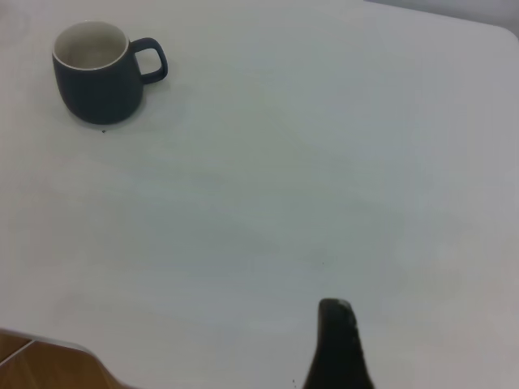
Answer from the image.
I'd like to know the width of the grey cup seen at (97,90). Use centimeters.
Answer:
Approximately 13.2 cm.
